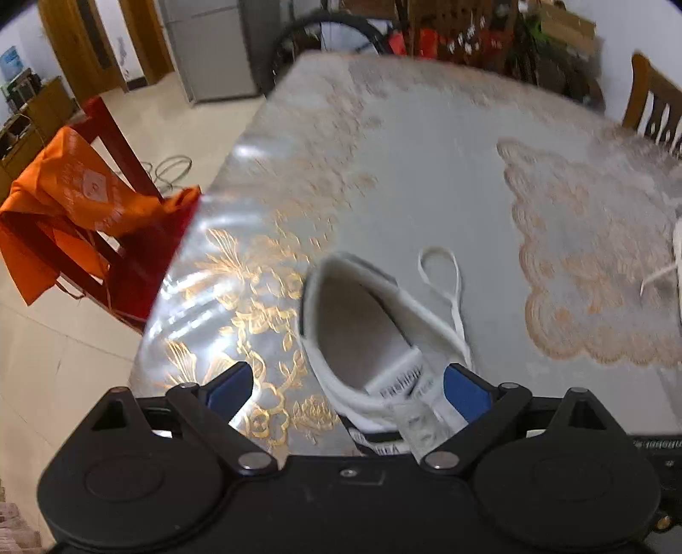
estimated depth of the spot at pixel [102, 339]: 103.3 cm
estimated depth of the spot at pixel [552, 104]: 41.6 cm
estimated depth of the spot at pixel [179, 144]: 159.2 cm
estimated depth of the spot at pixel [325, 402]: 21.7 cm
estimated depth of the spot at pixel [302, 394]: 22.0 cm
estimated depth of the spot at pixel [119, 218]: 53.5 cm
